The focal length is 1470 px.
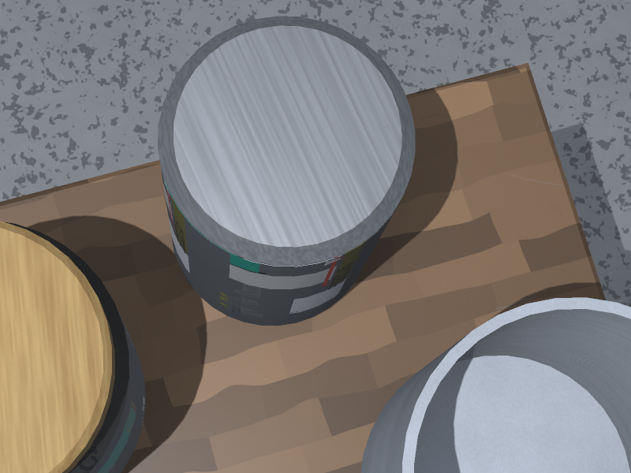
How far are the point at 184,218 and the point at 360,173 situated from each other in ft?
0.15

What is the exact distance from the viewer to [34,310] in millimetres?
365

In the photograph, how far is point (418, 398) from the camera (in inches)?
14.66

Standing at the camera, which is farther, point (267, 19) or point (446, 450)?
point (446, 450)

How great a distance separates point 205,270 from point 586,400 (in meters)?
0.14

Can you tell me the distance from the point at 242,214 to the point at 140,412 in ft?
0.36

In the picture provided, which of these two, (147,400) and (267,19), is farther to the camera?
(147,400)

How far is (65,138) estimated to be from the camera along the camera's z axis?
1.42 m

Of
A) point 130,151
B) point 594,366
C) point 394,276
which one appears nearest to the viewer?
point 594,366

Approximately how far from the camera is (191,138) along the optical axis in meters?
0.37

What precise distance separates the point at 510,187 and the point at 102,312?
0.594 ft

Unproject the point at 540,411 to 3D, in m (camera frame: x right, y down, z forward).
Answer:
(0.074, 0.057, 0.481)

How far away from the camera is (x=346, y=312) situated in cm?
48.7

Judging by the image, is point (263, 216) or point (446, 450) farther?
point (446, 450)

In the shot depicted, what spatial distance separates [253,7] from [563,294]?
1.01 m

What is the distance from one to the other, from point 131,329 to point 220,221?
4.96 inches

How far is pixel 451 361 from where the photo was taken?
1.229ft

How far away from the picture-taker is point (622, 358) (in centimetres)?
42.4

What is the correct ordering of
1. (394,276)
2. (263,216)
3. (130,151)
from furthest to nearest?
(130,151) → (394,276) → (263,216)

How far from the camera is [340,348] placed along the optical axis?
0.48 metres

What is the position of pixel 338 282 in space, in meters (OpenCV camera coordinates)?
(0.007, 0.013, 0.426)

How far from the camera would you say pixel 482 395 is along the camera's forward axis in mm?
481

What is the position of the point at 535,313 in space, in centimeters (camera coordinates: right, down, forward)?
(5.7, 2.0, 37.9)
